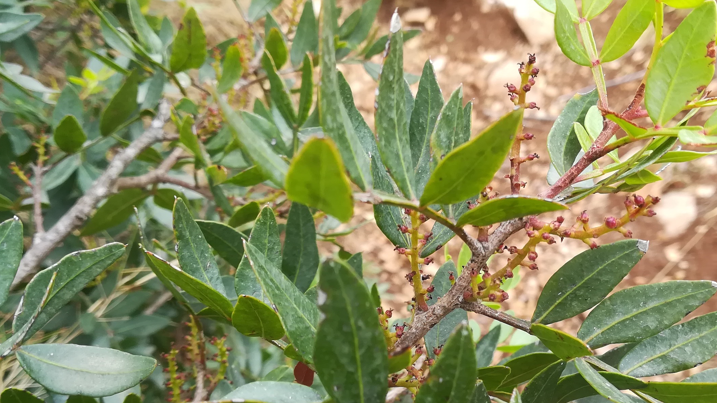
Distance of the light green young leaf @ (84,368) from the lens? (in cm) 17.2
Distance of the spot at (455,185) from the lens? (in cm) 13.7
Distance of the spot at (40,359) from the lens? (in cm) 17.5
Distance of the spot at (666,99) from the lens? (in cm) 14.7
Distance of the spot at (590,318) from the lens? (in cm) 18.0
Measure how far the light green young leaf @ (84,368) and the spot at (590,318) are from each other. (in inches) 5.1
